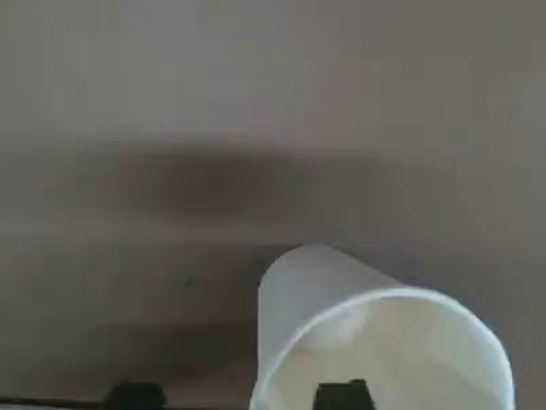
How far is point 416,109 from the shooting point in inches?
9.73

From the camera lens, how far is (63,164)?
0.753 feet

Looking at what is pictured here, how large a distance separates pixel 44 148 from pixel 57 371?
0.10 metres

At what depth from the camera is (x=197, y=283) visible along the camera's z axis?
245mm

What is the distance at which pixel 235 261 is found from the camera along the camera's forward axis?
246 millimetres

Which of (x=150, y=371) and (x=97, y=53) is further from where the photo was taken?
(x=150, y=371)

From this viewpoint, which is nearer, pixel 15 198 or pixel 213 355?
pixel 15 198

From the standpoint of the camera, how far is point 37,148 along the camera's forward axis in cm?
22.7

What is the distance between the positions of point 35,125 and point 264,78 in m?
0.10

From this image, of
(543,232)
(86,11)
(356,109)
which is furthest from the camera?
(543,232)

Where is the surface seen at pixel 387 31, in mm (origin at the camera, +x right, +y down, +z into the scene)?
(52, -78, 240)

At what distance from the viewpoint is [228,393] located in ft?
0.83

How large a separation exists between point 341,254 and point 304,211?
1.27 inches

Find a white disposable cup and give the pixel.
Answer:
[382, 372]

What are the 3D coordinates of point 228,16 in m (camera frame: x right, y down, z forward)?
(-0.019, -0.080, 0.230)

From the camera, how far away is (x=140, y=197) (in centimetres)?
23.6

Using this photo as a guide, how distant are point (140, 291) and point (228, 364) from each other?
5.6 centimetres

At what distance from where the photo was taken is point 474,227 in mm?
259
